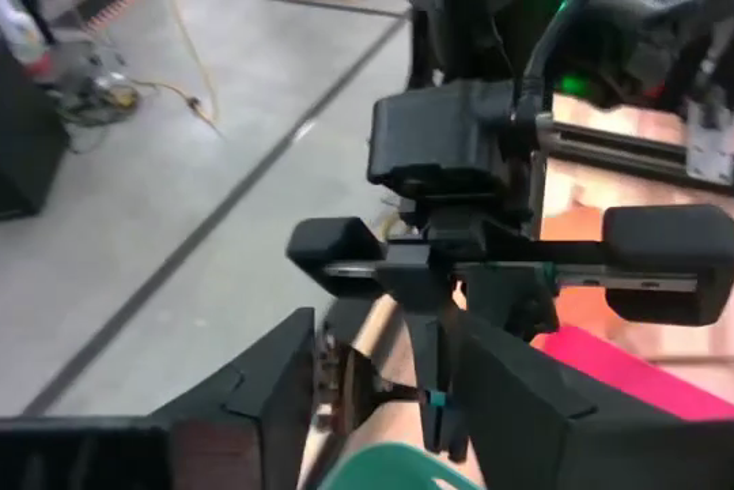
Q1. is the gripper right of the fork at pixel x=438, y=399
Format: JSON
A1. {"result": false}

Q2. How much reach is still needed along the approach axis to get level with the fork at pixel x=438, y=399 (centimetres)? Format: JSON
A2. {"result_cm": 5.5}

